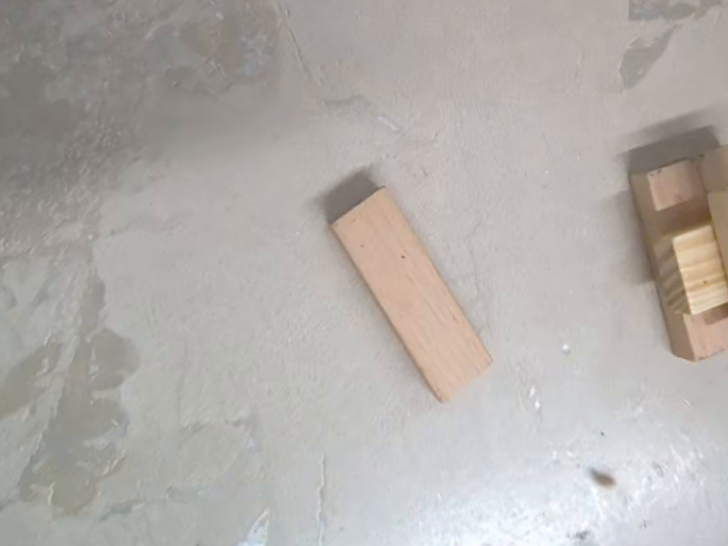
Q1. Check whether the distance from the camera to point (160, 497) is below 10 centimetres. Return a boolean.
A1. false

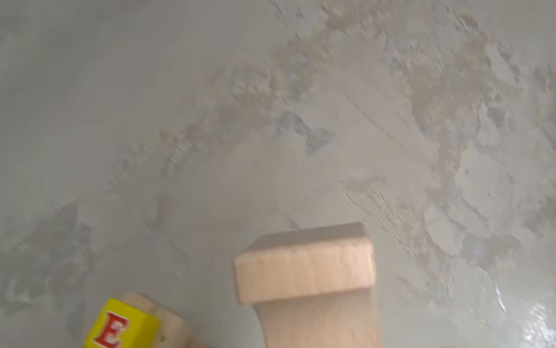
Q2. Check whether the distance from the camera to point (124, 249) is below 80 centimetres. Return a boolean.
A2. true

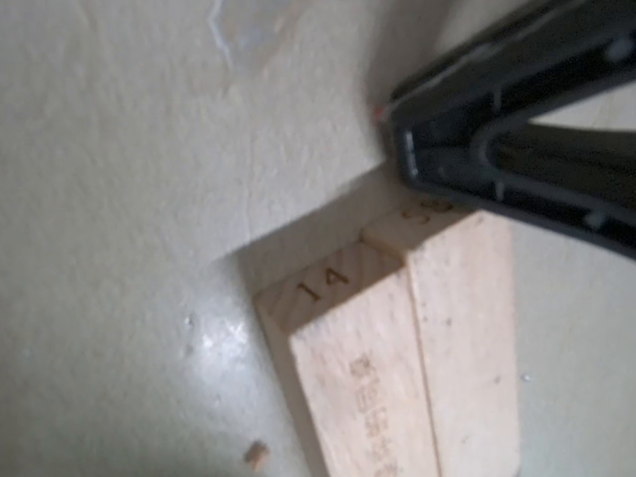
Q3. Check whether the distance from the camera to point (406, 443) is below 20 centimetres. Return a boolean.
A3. true

